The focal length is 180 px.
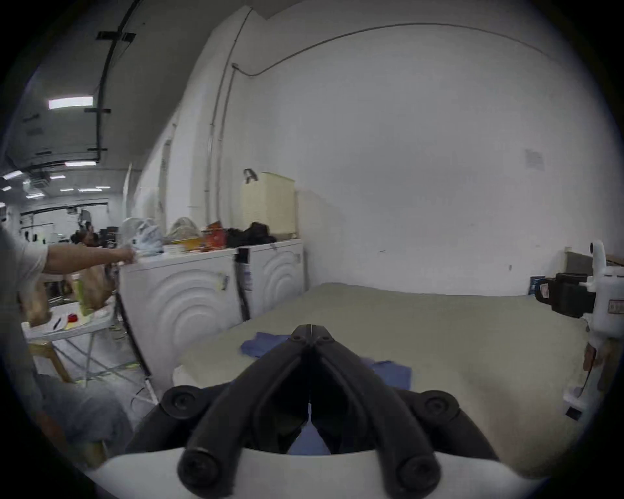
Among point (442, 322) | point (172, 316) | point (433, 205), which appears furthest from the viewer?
point (433, 205)

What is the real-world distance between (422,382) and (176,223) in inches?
56.48

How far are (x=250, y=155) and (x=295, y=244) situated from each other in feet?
4.013

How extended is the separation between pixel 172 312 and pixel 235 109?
86.97 inches

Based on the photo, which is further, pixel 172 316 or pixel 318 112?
pixel 318 112

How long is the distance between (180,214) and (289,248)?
1.235m

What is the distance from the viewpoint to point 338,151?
51.73 inches

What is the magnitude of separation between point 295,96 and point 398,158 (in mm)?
1240

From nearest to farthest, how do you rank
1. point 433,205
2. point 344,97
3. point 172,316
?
point 172,316
point 433,205
point 344,97

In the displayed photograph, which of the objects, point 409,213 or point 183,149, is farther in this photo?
point 183,149

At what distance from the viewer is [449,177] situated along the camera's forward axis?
37.22 inches

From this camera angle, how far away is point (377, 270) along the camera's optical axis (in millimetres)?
1279

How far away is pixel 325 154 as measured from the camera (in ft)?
4.501

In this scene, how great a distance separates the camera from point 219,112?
1.483m

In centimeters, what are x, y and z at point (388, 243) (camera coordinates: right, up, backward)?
(53.3, 5.1, -122.0)

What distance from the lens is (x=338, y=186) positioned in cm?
135.6

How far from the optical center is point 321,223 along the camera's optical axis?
1467mm

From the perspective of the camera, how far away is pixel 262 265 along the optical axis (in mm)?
1041

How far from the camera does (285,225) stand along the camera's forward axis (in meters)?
1.381

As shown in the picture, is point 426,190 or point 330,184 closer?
point 426,190

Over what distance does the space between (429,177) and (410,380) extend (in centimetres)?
118.2

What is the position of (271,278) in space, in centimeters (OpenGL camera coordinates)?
(-25.4, -17.1, -110.5)

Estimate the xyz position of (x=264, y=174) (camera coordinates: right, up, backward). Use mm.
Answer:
(-332, 519, -1166)
